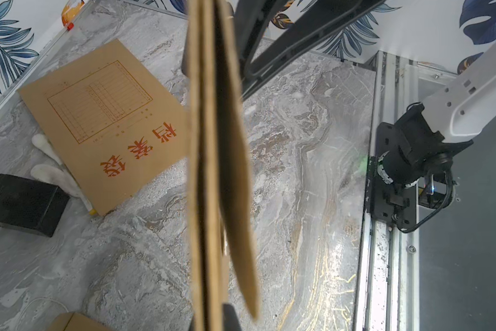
[request] I'm curious how wide the paper near [110, 119] is. In millimetres, please. Say it as you would aloud.
[reply] Two hundred thirty-five millimetres.
[request] How far is the paper near [110, 119] from where the picture was taken? In millimetres, please. Say it as you would aloud.
[reply] Five hundred forty-six millimetres.
[request] How long would a straight line from the small black box near [24, 204] to the paper near [110, 119] be? In millimetres, please. Say it as you would aloud.
[reply] Two hundred two millimetres.
